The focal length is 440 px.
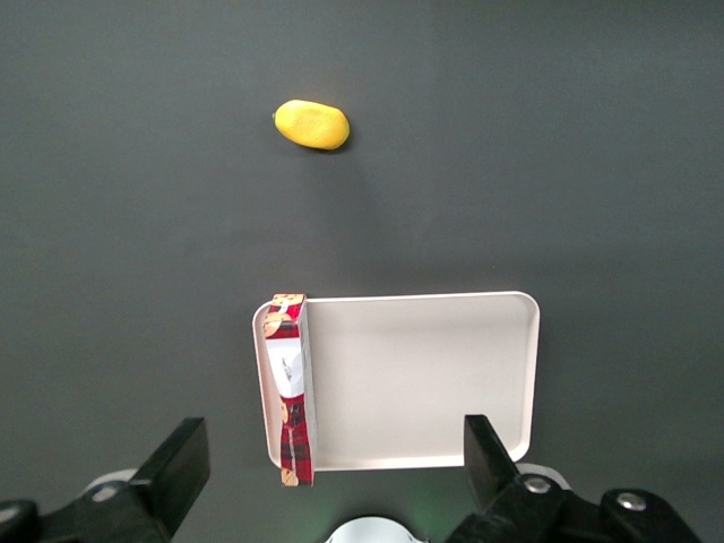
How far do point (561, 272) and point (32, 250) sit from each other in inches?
26.76

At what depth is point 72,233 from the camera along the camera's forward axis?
0.550 m

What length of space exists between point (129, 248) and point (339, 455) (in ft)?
1.336

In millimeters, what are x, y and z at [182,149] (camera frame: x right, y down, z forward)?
(-218, -153, 523)

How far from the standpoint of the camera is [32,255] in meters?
0.557

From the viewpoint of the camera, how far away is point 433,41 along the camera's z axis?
1.610 feet

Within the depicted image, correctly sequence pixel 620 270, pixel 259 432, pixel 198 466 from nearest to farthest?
pixel 198 466
pixel 620 270
pixel 259 432

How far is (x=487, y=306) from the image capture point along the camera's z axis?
578 mm

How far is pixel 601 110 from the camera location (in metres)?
0.512

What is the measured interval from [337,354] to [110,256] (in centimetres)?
32.0

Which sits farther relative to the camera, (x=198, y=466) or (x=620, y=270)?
(x=620, y=270)

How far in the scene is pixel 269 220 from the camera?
1.793ft

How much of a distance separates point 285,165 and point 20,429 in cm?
54.3

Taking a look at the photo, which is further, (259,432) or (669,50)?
(259,432)

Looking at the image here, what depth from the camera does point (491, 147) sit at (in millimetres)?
523

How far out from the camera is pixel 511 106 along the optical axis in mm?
511

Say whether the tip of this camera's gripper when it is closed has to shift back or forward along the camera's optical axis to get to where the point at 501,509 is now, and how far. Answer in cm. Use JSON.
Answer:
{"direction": "back", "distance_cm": 7.0}

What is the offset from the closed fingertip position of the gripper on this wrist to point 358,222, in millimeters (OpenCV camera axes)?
(3, -121, 384)

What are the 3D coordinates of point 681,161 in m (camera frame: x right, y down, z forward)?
(0.384, -0.141, 0.529)

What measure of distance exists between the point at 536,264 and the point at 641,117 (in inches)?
8.19

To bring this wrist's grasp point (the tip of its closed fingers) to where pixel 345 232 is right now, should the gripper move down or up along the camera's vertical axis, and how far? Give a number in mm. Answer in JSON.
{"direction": "up", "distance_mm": 109}

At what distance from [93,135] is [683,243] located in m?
0.742

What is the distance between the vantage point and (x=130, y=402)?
617 mm

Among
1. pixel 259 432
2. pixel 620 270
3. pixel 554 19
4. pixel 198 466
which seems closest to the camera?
pixel 198 466

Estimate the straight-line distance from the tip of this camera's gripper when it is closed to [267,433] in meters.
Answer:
0.510

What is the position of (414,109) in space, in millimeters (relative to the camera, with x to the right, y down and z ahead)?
(58, -196, 511)

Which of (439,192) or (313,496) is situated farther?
(313,496)
